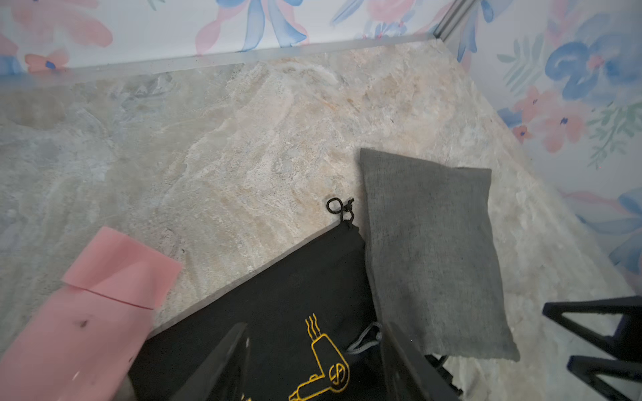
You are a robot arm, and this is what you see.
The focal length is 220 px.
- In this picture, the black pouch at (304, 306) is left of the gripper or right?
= left
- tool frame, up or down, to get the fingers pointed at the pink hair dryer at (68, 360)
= down
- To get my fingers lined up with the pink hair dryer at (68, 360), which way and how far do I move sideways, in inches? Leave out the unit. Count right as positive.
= -5.7
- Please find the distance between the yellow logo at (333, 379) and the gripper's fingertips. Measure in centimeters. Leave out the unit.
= 16.7
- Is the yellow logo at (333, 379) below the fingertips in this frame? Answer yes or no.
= yes
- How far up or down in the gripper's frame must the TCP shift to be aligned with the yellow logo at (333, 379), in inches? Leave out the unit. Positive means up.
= -6.1
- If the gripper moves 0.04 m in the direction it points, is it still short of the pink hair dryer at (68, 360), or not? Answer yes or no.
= no
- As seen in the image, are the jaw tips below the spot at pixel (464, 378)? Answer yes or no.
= no
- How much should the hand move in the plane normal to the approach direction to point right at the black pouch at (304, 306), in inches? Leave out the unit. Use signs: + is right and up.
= [-0.5, -4.3]
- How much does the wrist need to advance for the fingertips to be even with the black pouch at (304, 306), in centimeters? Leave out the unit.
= 10.2
